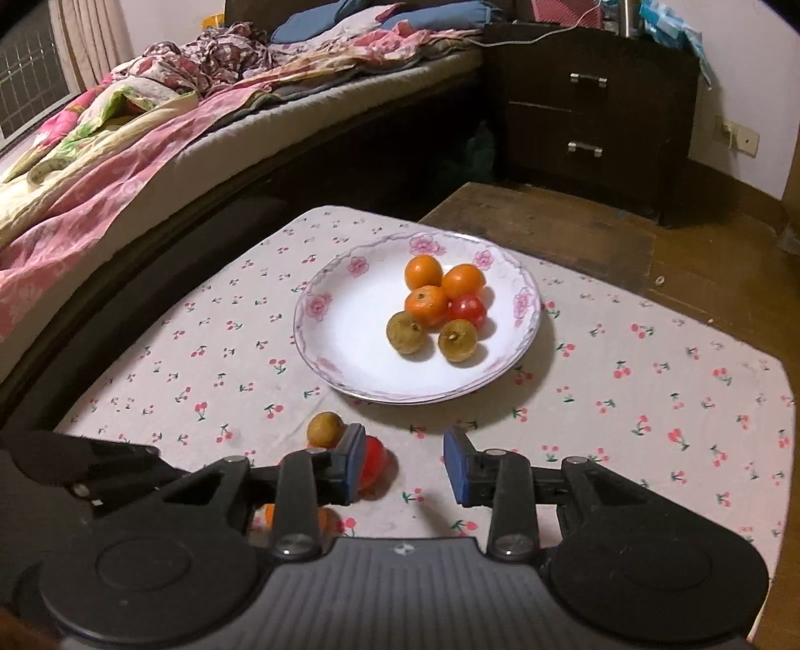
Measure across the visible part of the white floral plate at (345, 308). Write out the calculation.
Physical size ≈ 17.9 cm
Edges: (294, 325), (540, 311)
Apparent size = √((540 − 294)² + (325 − 311)²) = 246 px
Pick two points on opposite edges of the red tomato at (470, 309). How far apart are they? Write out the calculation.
Physical size ≈ 2.7 cm
Edges: (451, 303), (486, 315)
Apparent size = √((486 − 451)² + (315 − 303)²) = 37 px
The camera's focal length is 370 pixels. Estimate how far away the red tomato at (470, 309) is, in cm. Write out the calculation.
Depth = focal length × physical size / apparent size = 370 × 2.7 / 37 = 27.0 cm
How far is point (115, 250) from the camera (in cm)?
30.3
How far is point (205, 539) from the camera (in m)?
0.050
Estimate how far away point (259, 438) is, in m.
0.247
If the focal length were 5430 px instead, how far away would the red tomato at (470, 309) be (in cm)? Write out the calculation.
Depth = focal length × physical size / apparent size = 5430 × 2.7 / 37 = 396.2 cm
